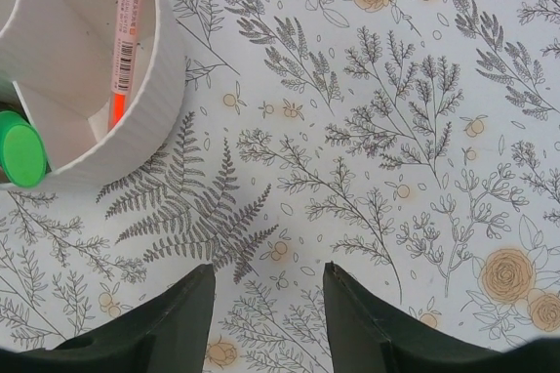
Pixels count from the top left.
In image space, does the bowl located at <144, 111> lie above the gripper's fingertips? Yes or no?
yes

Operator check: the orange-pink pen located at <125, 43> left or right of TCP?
left

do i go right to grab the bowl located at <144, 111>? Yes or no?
no

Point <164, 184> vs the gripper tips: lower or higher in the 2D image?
higher

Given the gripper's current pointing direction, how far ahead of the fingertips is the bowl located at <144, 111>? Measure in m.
0.071 m

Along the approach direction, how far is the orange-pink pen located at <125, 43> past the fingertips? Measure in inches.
3.7 in

